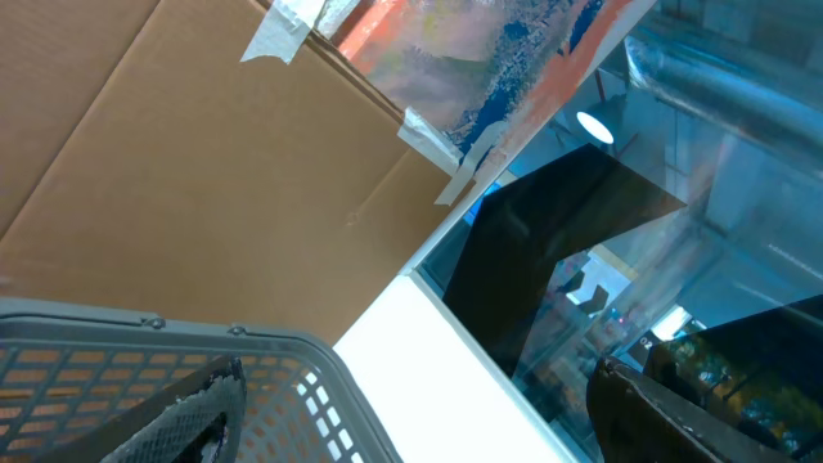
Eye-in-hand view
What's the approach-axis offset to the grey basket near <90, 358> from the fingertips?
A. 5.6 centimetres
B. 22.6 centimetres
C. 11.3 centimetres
B. 22.6 centimetres
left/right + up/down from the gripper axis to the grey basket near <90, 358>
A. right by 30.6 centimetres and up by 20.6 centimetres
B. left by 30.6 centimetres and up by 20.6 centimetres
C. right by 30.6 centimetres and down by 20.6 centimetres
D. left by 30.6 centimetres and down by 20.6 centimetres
D. left by 30.6 centimetres and down by 20.6 centimetres
